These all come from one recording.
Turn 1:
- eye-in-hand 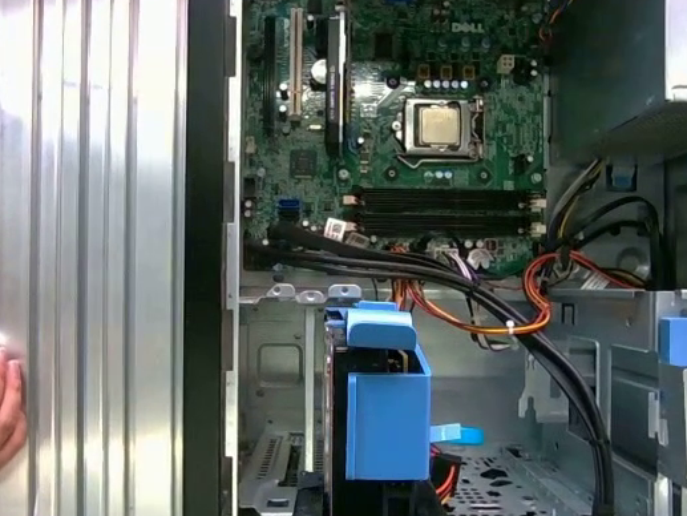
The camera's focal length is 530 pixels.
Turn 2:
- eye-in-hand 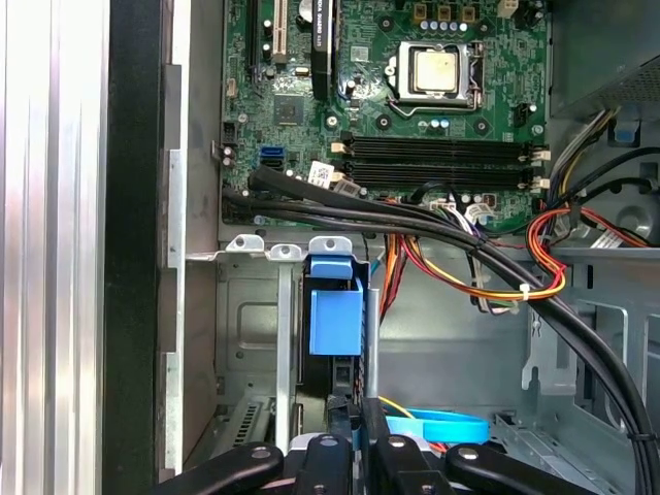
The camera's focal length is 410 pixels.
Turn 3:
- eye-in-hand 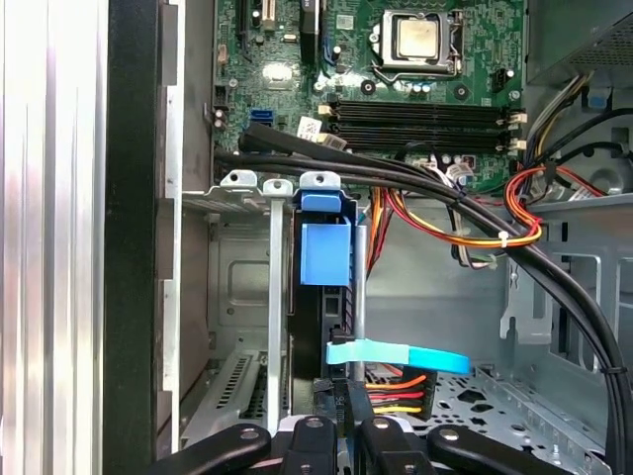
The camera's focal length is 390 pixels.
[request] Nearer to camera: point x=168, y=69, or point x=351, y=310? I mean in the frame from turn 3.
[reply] Should be point x=168, y=69.
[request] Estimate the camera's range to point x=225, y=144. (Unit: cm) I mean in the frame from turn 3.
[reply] About 30.1 centimeters from the camera.
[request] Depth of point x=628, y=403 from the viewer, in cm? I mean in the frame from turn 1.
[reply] Approximately 30.3 centimeters.
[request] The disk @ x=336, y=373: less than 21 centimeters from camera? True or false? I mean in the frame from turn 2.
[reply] true
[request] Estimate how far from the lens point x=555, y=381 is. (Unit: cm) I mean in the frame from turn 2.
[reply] Its depth is about 26.8 centimeters.
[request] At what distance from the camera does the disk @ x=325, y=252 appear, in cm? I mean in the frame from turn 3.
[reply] I'd say 16.5 centimeters.
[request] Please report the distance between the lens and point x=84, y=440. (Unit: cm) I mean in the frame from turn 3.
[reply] Point x=84, y=440 sits about 31.8 centimeters away.
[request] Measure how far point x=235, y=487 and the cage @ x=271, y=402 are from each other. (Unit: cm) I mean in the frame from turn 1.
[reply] The distance is about 16.0 centimeters.
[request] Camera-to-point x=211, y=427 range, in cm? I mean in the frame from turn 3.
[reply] Looks like 18.5 centimeters.
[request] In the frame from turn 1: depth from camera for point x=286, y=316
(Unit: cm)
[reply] Estimated at 43.0 centimeters.
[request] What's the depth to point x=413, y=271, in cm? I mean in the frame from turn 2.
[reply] About 32.4 centimeters.
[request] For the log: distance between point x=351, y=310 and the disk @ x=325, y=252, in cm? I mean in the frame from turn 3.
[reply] They're about 3.0 centimeters apart.
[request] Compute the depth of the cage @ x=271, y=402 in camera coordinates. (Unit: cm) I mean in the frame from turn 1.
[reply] That's 42.5 centimeters.
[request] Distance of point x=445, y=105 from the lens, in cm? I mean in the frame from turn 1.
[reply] I'd say 42.8 centimeters.
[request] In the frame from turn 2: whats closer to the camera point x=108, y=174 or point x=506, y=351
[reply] The closer one is point x=108, y=174.
